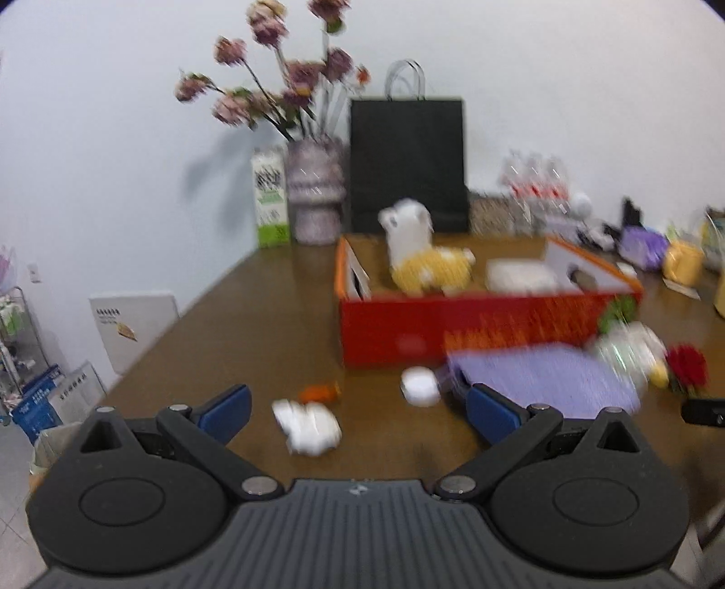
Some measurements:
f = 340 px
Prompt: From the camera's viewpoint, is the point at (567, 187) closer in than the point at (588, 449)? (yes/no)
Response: No

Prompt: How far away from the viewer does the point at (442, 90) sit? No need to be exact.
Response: 28 inches or so.

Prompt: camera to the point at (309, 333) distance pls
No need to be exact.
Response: It's 15 inches away.

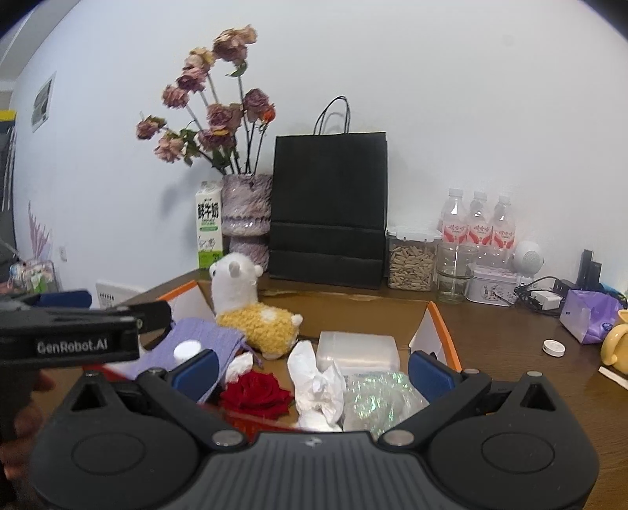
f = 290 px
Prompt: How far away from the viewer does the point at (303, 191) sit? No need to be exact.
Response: 24 inches or so.

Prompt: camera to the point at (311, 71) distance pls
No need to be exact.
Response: It's 24 inches away.

